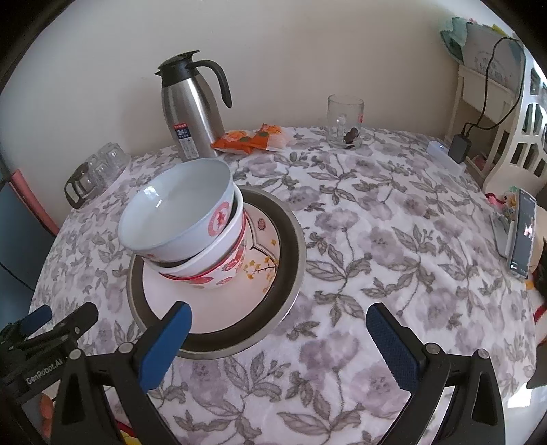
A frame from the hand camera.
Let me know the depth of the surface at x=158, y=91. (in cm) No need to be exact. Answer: 42 cm
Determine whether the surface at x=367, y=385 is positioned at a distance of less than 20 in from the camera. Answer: yes
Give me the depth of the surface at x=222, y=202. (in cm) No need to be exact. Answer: 14 cm
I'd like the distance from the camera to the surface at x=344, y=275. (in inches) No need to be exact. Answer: 10 in
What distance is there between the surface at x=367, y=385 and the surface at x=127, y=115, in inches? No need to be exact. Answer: 34 in
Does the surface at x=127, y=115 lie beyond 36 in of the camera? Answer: no
